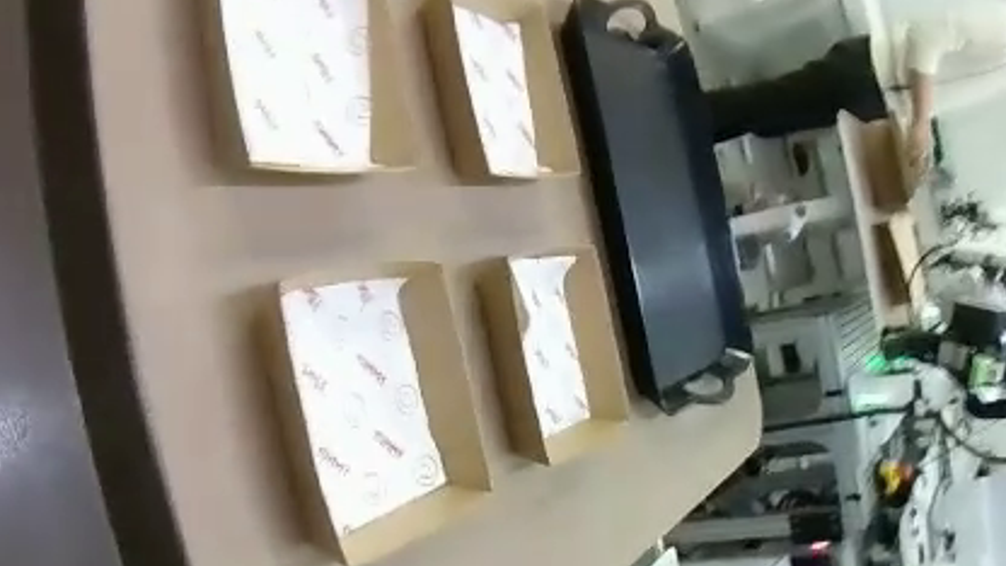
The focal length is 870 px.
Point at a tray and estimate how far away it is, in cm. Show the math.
Position in the image: (634, 78)
Opposite edges: (617, 0), (702, 403)
Apparent size = √((702 - 617)² + (403 - 0)²) = 412 px
Physical size ≈ 42.7 cm
Depth = focal length × physical size / apparent size = 870 × 42.7 / 412 = 90.2 cm
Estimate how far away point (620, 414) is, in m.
0.693
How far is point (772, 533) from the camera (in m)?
2.535
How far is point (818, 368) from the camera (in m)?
2.481
